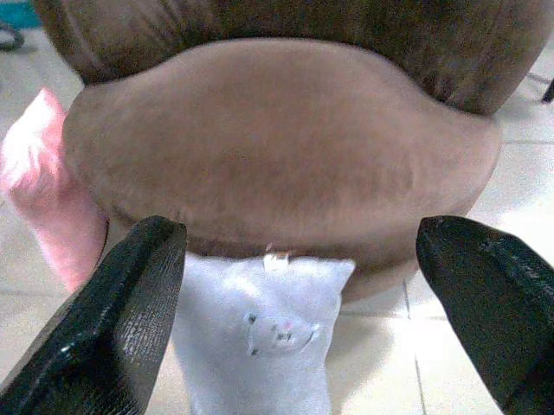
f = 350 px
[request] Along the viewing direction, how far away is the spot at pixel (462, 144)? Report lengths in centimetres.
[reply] The depth is 54.0 cm.
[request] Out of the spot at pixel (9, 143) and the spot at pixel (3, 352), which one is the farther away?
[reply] Looks like the spot at pixel (3, 352).
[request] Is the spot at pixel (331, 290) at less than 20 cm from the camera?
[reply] No.
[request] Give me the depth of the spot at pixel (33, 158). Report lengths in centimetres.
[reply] The camera is 61.1 cm from the spot at pixel (33, 158).
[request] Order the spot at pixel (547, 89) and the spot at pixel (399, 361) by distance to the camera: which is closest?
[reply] The spot at pixel (399, 361), it seems.
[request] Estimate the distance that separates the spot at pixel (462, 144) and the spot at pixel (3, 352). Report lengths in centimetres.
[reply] Best guess: 100.7 cm.
